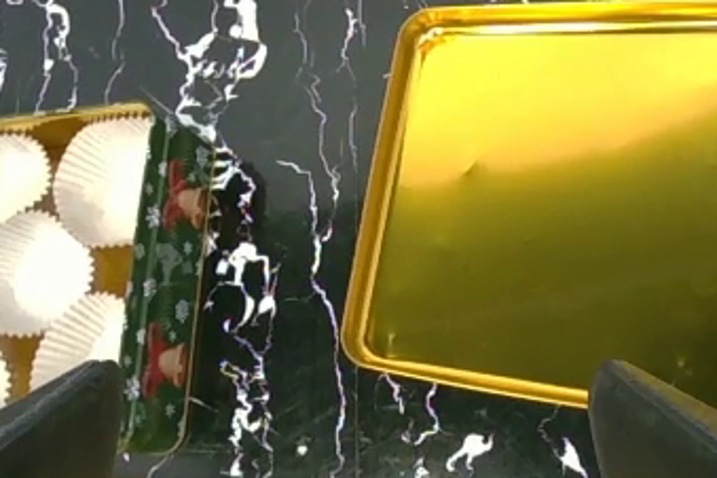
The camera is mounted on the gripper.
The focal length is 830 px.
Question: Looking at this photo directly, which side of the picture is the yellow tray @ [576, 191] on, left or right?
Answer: right

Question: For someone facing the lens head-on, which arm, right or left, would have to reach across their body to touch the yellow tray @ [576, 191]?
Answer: right

